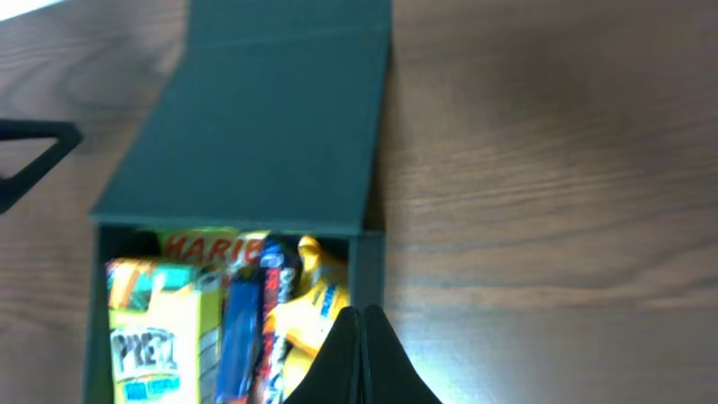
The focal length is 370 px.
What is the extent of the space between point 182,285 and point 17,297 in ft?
0.926

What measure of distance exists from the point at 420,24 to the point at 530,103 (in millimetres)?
105

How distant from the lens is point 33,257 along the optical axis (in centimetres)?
38.0

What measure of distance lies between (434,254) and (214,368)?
6.94 inches

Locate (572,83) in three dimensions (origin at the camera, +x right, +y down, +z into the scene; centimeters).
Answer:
(15.3, -8.2, 25.5)

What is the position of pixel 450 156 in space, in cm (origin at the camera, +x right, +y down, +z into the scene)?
(7.1, -3.3, 27.4)

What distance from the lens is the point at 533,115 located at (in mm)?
260

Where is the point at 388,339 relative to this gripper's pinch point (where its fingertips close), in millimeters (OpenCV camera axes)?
(7, -7, -22)

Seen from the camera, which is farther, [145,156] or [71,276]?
[71,276]

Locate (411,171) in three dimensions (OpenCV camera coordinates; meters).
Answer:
(0.043, -0.023, 0.281)

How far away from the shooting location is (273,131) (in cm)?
26.1

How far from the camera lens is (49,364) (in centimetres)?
36.5

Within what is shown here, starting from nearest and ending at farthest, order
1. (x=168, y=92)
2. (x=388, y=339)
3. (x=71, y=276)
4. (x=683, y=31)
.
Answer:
(x=388, y=339), (x=683, y=31), (x=168, y=92), (x=71, y=276)

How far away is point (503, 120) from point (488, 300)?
0.131m

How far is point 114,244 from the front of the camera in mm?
267

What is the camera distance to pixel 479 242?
26.4 centimetres

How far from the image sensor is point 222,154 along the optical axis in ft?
0.857

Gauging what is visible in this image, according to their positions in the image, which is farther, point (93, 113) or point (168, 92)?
point (93, 113)

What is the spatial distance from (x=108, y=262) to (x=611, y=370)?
1.164 feet

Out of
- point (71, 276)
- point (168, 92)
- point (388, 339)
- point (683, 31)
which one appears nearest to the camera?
point (388, 339)

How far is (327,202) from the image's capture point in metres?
0.219

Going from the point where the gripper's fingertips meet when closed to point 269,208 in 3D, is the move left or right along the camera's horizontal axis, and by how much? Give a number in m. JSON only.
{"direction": "left", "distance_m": 0.053}

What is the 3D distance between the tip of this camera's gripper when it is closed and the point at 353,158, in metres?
0.149

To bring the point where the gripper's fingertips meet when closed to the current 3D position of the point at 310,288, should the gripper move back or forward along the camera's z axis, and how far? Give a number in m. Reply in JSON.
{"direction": "forward", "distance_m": 0.146}

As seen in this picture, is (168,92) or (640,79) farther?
(168,92)

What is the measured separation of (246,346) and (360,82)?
202 mm

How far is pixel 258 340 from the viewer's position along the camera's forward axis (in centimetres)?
24.6
